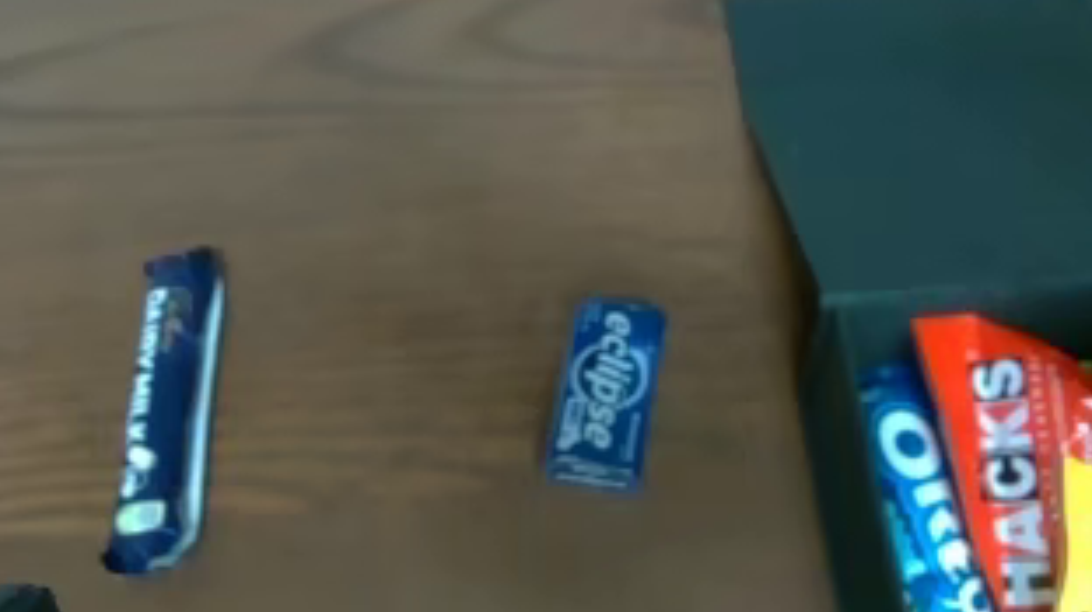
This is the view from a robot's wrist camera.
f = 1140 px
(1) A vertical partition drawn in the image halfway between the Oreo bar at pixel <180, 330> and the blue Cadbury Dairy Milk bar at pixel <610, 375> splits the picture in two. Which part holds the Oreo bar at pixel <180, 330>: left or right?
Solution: left
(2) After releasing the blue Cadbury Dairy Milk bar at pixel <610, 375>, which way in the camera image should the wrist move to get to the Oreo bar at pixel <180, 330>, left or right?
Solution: left
